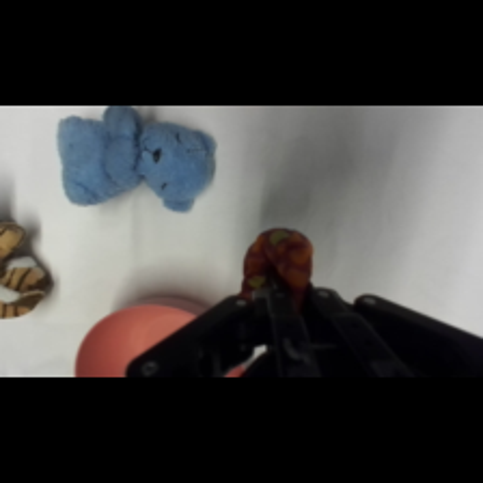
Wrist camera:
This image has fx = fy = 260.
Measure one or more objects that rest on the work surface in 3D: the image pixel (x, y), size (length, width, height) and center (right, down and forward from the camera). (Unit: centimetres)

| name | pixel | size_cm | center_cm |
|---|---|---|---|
| blue teddy bear | [106, 158] | [12.7, 7.9, 6.6] | [-9.1, -7.1, 24.0] |

